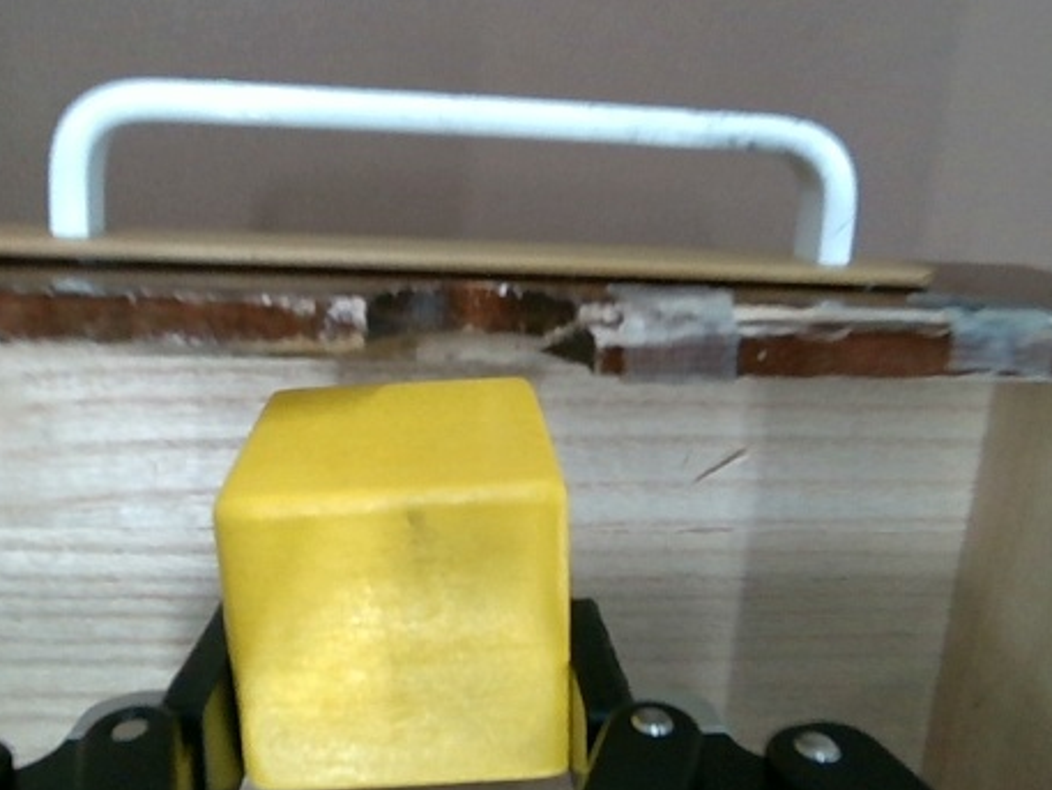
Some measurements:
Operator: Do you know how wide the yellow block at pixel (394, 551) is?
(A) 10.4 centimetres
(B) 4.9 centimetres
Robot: B
